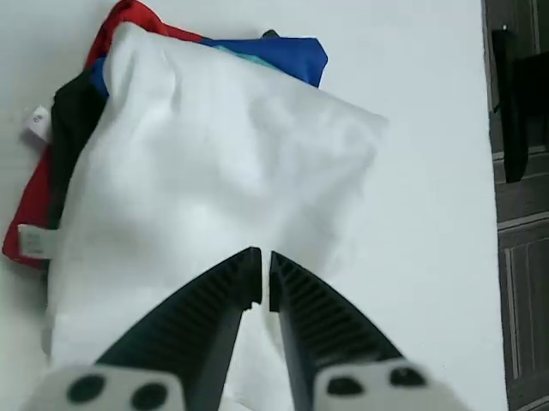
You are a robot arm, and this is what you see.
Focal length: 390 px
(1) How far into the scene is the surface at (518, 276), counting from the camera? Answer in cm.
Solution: 123.4cm
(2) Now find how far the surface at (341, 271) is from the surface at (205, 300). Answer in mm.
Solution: 192mm
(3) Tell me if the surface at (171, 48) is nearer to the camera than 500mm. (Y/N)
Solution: Y
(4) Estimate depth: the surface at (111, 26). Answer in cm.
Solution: 19.9cm
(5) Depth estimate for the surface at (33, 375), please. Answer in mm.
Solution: 230mm
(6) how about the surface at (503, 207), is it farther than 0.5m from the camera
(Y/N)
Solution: Y
